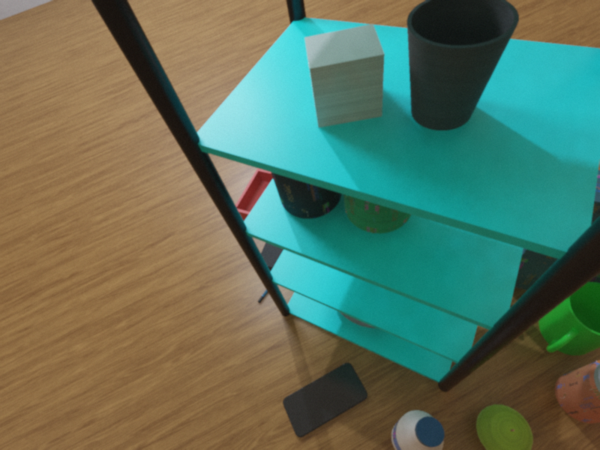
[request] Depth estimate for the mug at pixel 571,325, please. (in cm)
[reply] 55.9 cm
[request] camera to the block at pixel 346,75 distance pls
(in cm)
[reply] 28.1 cm
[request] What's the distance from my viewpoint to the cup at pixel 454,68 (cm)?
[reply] 24.1 cm
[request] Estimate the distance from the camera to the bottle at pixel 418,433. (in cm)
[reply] 40.0 cm
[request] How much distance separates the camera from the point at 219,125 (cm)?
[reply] 34.7 cm
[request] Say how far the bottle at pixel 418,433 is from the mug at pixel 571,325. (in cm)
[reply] 34.6 cm
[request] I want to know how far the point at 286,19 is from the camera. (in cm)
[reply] 140.9 cm
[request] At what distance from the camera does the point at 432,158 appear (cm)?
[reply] 28.2 cm
